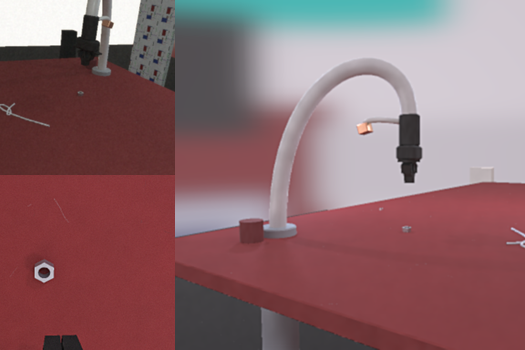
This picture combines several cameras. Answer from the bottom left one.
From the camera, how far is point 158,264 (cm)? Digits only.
27.8
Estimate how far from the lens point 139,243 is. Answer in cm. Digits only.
26.4
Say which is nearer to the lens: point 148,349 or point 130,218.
point 130,218
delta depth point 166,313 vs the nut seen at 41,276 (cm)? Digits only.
5.4
